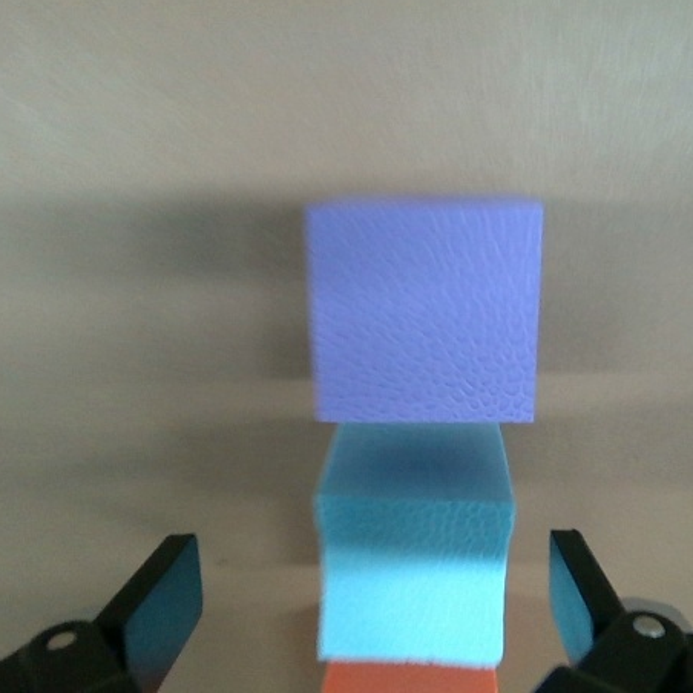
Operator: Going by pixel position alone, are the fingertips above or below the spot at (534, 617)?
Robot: The fingertips appear above the spot at (534, 617) in the picture.
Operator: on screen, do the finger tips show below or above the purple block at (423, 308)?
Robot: The finger tips appear below the purple block at (423, 308) in the picture.
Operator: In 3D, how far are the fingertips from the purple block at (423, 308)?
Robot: The purple block at (423, 308) is 68 millimeters away.
